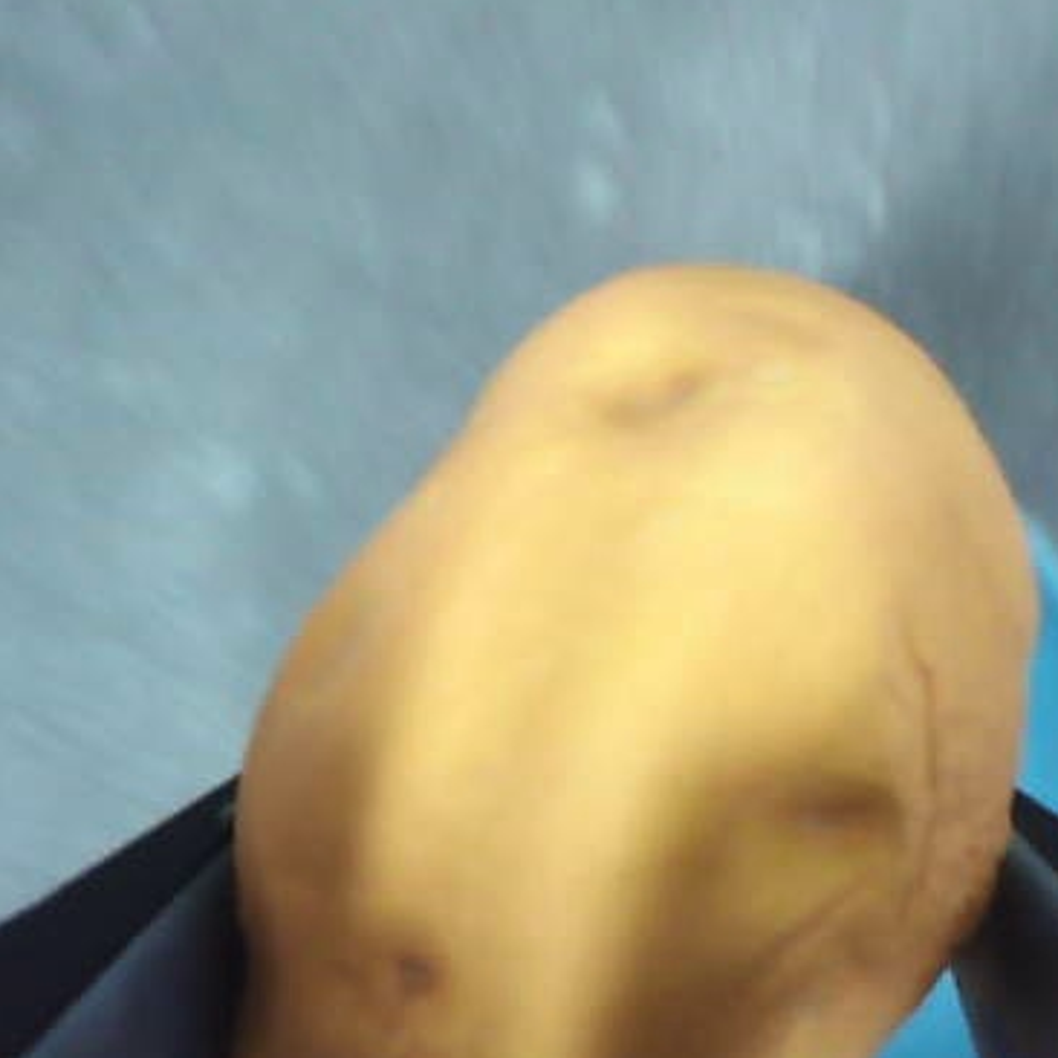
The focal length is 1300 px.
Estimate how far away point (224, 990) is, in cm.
10.8
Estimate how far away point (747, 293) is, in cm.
10.2
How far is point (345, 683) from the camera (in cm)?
9.1
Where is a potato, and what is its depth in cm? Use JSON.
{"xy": [637, 744], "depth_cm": 8.2}
